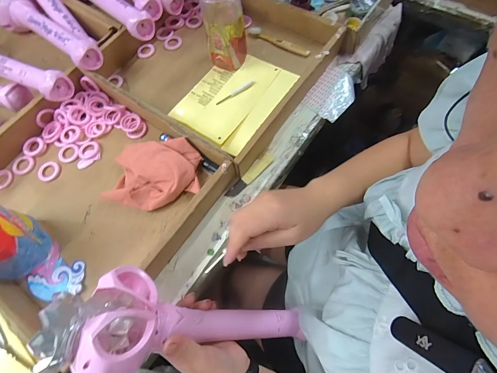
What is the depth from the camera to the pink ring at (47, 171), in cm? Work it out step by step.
Edge pixels: (37, 171), (60, 171)
Actual size across the view ≈ 4.1 cm
Size in the image = 60 − 37 = 23 px
Focal length ≈ 280 px
Distance from the camera = focal length × actual size / size in the image = 280 × 4.1 / 23 = 49.9 cm
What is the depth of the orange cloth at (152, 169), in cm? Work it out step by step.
Edge pixels: (103, 193), (197, 192)
Actual size across the view ≈ 15.5 cm
Size in the image = √((197 − 103)² + (193 − 192)²) = 94 px
Distance from the camera = focal length × actual size / size in the image = 280 × 15.5 / 94 = 46.2 cm
